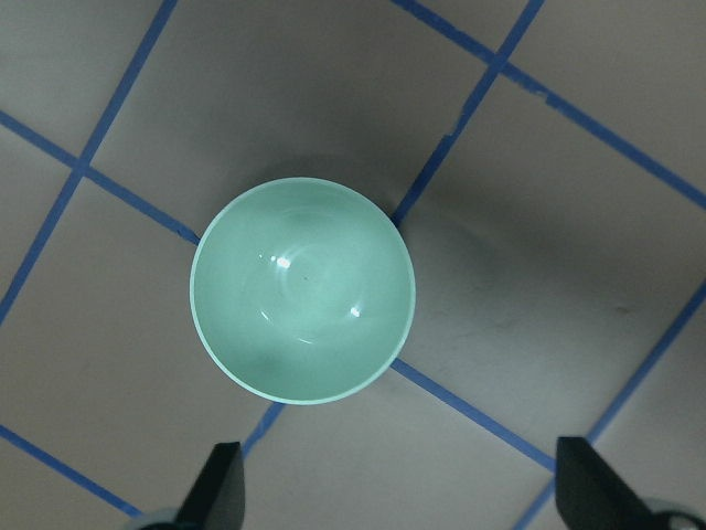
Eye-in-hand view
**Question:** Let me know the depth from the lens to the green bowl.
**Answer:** 38.3 cm

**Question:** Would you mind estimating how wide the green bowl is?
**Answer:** 14.8 cm

